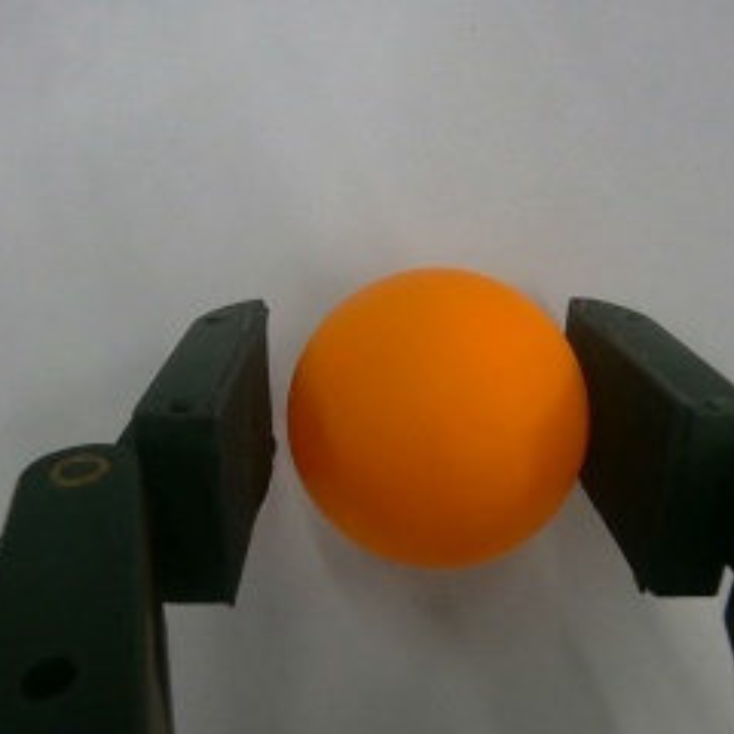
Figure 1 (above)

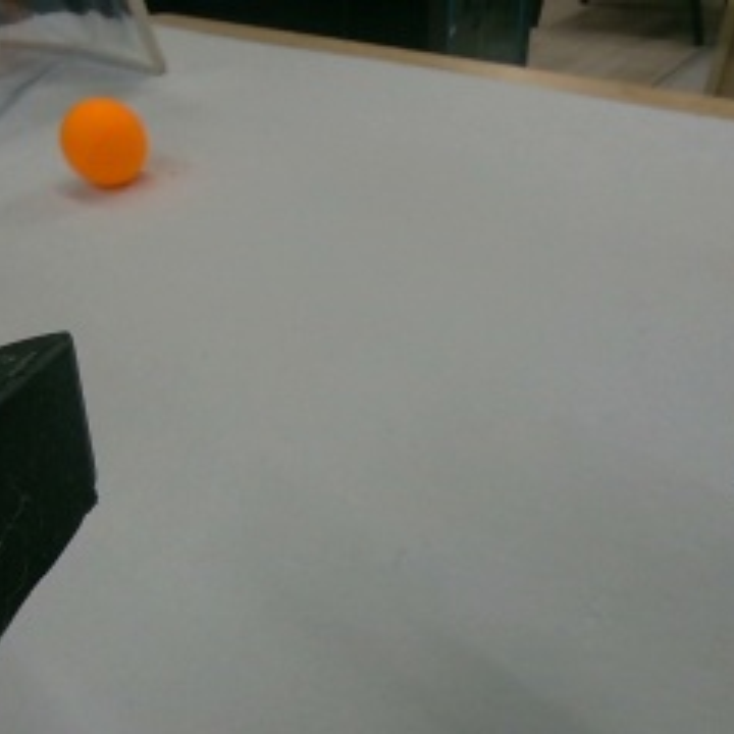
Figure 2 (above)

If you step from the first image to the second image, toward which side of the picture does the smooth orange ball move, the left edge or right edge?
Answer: Left edge.
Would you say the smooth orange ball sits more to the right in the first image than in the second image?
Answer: Yes.
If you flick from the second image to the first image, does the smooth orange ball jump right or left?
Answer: Right.
